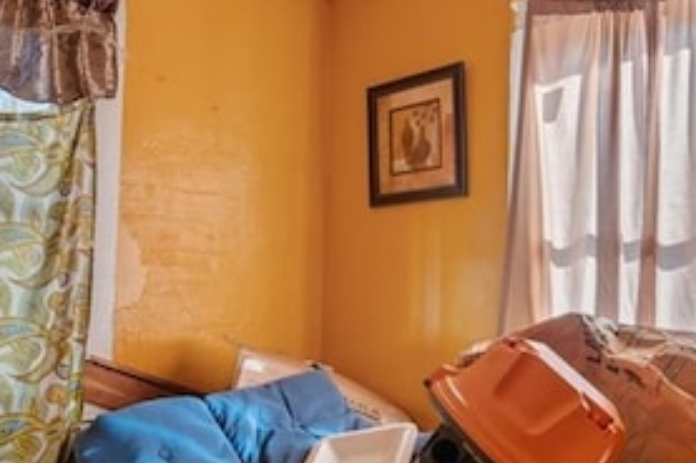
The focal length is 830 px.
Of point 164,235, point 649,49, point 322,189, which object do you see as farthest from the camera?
point 322,189

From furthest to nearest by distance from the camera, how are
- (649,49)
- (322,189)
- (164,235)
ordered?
1. (322,189)
2. (164,235)
3. (649,49)

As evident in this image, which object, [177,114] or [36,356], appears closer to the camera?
[36,356]

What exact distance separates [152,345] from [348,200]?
3.20 feet

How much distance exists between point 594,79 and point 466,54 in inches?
22.4

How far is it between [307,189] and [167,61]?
73 centimetres

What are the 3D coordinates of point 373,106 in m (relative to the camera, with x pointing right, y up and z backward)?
(0.10, 0.46, -3.18)

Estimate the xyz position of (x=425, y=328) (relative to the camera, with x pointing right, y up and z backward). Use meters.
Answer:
(0.28, -0.35, -2.92)

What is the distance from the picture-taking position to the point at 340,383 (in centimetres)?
287

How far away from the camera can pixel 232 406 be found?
2349 mm

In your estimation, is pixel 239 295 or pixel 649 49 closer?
pixel 649 49

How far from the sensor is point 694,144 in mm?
2214

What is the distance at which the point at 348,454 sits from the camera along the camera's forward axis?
2.00 meters

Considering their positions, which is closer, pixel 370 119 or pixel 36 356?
pixel 36 356

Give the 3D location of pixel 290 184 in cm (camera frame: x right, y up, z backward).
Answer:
(-22, 17, -322)

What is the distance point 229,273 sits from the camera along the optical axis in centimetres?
299

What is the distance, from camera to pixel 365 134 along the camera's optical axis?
10.5ft

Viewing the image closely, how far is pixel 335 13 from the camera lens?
3.43m

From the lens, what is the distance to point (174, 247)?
284 cm

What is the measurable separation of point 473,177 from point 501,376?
54.1 inches

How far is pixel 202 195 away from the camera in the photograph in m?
2.94

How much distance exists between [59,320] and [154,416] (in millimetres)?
476

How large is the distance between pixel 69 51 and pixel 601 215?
1.65 m
